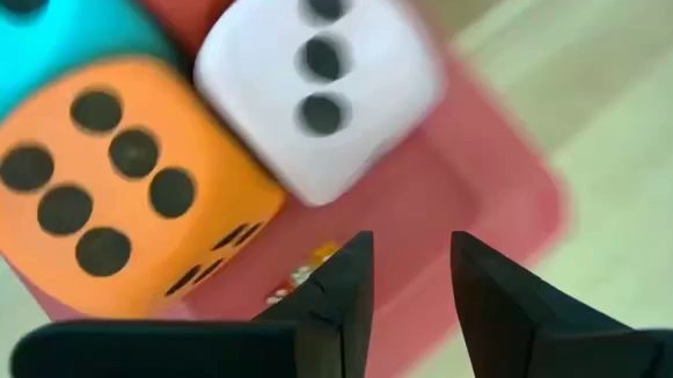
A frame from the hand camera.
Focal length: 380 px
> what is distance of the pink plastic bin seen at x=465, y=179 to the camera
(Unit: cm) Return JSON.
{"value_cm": 21.6}
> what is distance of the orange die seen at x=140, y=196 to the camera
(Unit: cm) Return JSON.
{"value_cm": 12.2}
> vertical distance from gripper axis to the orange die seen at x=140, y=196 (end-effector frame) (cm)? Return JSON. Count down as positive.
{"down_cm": -0.9}
